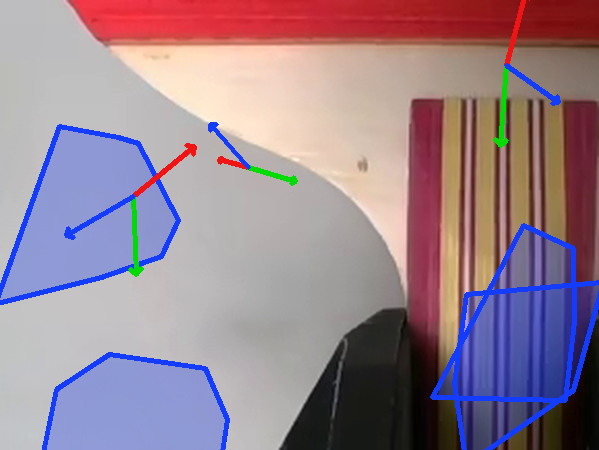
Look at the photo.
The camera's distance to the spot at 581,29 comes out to 4.4 in.
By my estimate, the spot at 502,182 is 4.3 in from the camera.
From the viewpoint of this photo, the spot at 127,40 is 4.9 in away.
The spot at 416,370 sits 4.4 in from the camera.
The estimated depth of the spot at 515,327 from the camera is 4.2 in.
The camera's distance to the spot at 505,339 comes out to 4.2 in.
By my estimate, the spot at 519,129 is 4.4 in from the camera.
